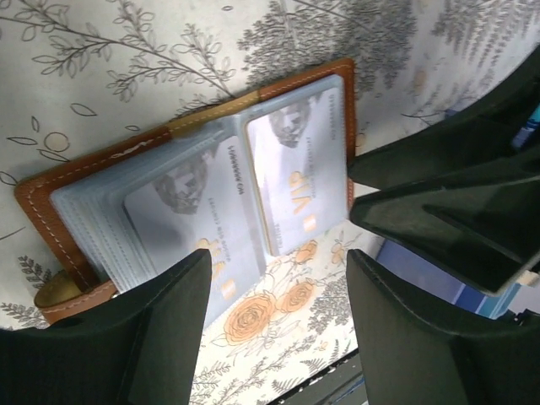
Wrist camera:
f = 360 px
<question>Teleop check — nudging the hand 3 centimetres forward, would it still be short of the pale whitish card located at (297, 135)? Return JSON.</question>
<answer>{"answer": true}</answer>
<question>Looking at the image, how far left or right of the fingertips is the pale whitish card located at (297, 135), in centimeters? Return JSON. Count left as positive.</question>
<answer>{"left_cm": -0.8}</answer>
